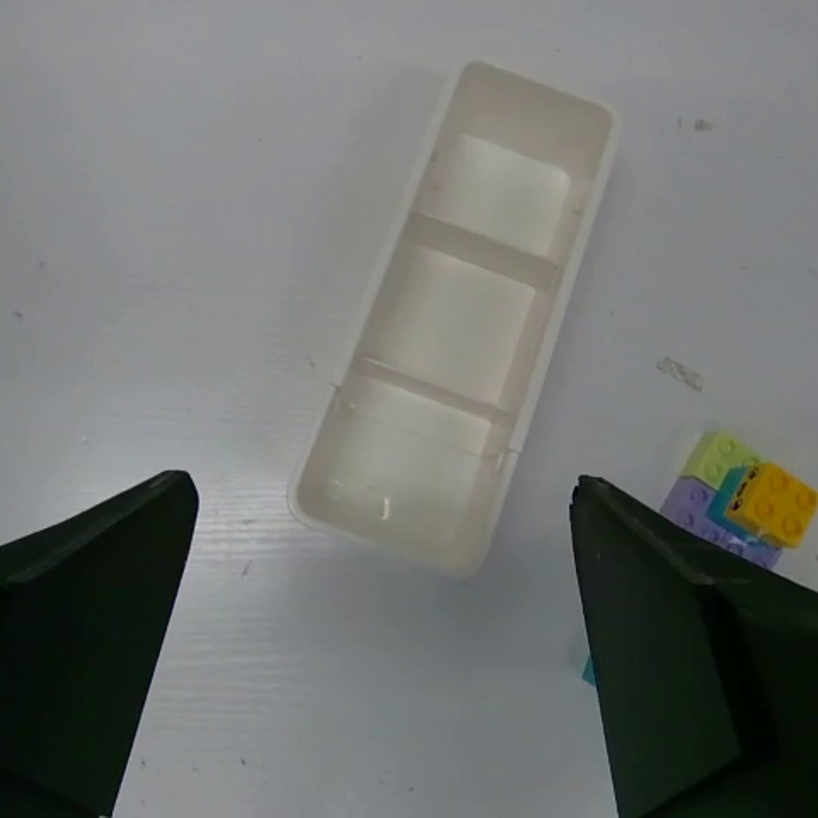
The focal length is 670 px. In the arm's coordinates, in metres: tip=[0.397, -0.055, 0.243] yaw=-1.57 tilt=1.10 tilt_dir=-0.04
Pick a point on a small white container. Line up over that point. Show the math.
Small white container: pixel (404, 472)
Spot straight below the gripper: (357, 528)
Error right in the picture ≈ 0.027 m
Error up in the picture ≈ 0.034 m
Picture right, in the arm's axes = (cos(yaw), sin(yaw)) = (cos(-1.57), sin(-1.57)) = (0.001, -1.000)
Picture up, in the arm's axes = (-sin(yaw), cos(yaw)) = (1.000, 0.001)
Move = error right · picture right + error up · picture up = 0.027 · (0.001, -1.000) + 0.034 · (1.000, 0.001) = (0.034, -0.027) m
New position = tip + move = (0.397, -0.055) + (0.034, -0.027) = (0.431, -0.082) m
Length of the move = √(0.034² + (-0.027)²) = 0.043 m
Already lined up (within 0.02 m)? 0.043 ≥ 0.02, so no
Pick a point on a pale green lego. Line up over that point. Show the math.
Pale green lego: pixel (718, 452)
Spot straight below the gripper: (357, 528)
Error right in the picture ≈ 0.202 m
Error up in the picture ≈ 0.047 m
Picture right, in the arm's axes = (cos(yaw), sin(yaw)) = (cos(-1.57), sin(-1.57)) = (0.001, -1.000)
Picture up, in the arm's axes = (-sin(yaw), cos(yaw)) = (1.000, 0.001)
Move = error right · picture right + error up · picture up = 0.202 · (0.001, -1.000) + 0.047 · (1.000, 0.001) = (0.047, -0.202) m
New position = tip + move = (0.397, -0.055) + (0.047, -0.202) = (0.444, -0.257) m
Length of the move = √(0.047² + (-0.202)²) = 0.207 m
Already lined up (within 0.02 m)? 0.207 ≥ 0.02, so no
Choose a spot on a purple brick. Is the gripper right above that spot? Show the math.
Purple brick: pixel (689, 501)
Spot straight below the gripper: (357, 528)
Error right in the picture ≈ 0.184 m
Error up in the picture ≈ 0.019 m
Picture right, in the arm's axes = (cos(yaw), sin(yaw)) = (cos(-1.57), sin(-1.57)) = (0.001, -1.000)
Picture up, in the arm's axes = (-sin(yaw), cos(yaw)) = (1.000, 0.001)
Move = error right · picture right + error up · picture up = 0.184 · (0.001, -1.000) + 0.019 · (1.000, 0.001) = (0.019, -0.184) m
New position = tip + move = (0.397, -0.055) + (0.019, -0.184) = (0.416, -0.239) m
Length of the move = √(0.019² + (-0.184)²) = 0.185 m
Lined up (within 0.02 m)? 0.185 ≥ 0.02, so no
